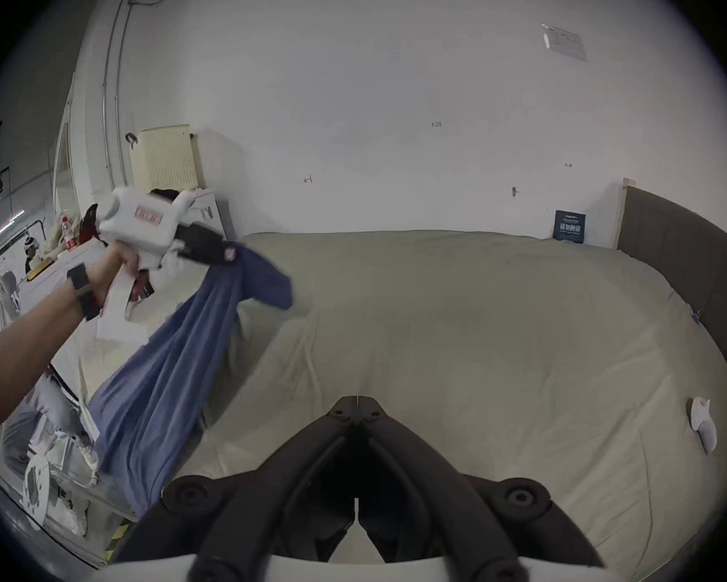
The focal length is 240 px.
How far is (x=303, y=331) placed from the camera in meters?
0.470

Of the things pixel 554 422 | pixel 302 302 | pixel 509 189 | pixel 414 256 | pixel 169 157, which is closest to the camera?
pixel 554 422

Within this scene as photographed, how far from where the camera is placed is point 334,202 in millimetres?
1151

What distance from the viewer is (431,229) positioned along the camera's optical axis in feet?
3.520

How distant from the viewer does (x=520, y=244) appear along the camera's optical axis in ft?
2.547

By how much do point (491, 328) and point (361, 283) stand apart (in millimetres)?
338

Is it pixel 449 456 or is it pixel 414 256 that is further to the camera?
pixel 414 256

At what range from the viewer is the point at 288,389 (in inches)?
13.69

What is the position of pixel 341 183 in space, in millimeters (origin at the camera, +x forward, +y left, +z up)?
(1092, 108, 524)

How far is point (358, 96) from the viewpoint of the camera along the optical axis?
0.852m

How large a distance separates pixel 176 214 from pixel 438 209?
39.49 inches

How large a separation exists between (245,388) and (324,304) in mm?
263

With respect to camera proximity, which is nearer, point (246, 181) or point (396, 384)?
point (396, 384)

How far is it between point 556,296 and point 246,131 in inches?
62.40

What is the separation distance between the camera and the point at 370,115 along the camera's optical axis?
0.889m

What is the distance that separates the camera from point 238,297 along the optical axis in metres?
0.360

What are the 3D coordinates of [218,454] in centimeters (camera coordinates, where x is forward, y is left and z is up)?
(24.2, 20.3, -22.8)

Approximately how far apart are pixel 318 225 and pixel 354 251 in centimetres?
49.3

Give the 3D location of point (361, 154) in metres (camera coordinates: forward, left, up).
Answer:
(0.991, 0.006, 0.631)

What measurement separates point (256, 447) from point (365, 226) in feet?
3.493

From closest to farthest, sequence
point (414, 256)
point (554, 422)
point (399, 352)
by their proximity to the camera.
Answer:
1. point (554, 422)
2. point (399, 352)
3. point (414, 256)

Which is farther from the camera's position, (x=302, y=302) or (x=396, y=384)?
(x=302, y=302)

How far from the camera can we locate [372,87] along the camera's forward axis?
815 mm
